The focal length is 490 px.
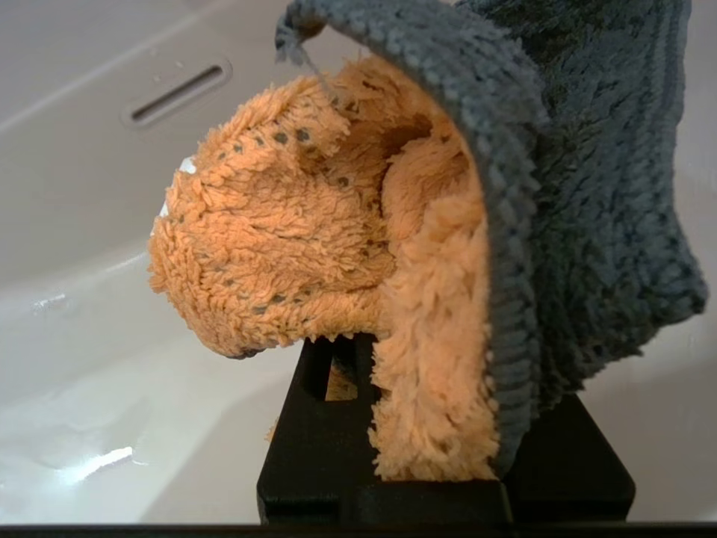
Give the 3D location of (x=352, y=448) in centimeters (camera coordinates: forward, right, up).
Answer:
(7.6, -0.1, -2.8)

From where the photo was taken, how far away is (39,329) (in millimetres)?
352

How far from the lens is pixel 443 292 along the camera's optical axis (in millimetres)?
67

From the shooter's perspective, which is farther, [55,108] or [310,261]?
[55,108]

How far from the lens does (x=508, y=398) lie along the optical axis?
0.06 m

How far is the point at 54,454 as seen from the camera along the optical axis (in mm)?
332

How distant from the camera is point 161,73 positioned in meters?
0.30

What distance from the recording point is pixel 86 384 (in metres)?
0.34

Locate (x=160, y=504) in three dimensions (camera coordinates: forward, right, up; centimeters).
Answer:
(32.2, -13.2, -15.8)

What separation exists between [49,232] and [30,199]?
26 mm

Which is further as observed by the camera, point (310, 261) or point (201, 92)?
point (201, 92)

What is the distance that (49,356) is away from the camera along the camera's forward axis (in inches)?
13.71

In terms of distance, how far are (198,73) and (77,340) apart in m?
0.21

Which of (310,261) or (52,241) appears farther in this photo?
(52,241)

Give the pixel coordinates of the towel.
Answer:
(409, 246)

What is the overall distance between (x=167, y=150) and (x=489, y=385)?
0.32 meters

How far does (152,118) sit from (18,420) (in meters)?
0.23

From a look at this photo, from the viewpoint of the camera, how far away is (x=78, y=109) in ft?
0.99
